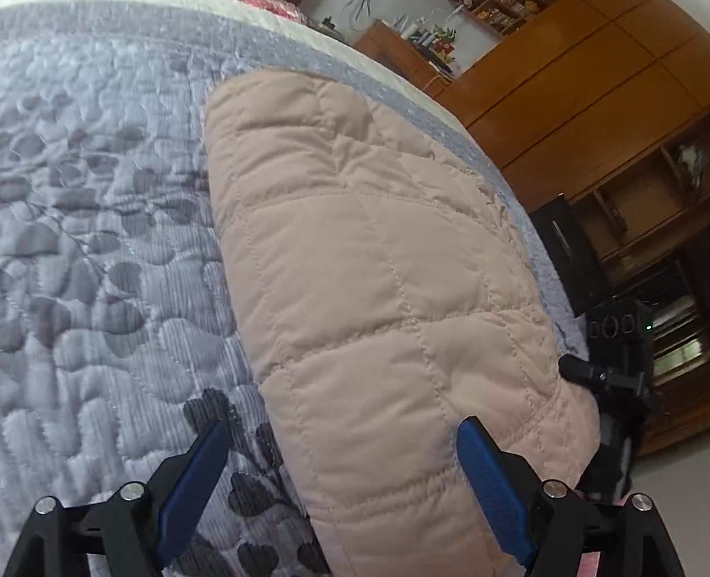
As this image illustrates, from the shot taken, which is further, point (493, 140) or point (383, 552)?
point (493, 140)

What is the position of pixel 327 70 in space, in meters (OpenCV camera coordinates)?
(-0.036, -0.319, 0.416)

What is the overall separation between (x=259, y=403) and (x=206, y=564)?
0.241 feet

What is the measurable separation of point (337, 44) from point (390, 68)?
6.765ft

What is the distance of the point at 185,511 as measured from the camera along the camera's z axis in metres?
0.065

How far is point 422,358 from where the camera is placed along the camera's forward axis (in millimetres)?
116

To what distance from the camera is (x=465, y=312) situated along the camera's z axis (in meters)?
0.136

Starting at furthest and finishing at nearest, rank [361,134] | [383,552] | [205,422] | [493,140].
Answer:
[493,140] → [361,134] → [205,422] → [383,552]

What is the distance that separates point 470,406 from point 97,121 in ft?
0.819

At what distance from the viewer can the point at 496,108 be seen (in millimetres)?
1647

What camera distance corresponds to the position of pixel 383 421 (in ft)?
0.335

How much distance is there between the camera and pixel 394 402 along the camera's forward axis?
0.105 meters

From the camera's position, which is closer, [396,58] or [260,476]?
[260,476]

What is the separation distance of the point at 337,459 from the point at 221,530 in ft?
0.190

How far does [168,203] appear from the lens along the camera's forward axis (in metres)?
0.152

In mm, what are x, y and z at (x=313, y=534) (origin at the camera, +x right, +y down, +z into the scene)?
(-17, 108, 119)

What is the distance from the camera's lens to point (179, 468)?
7.5cm
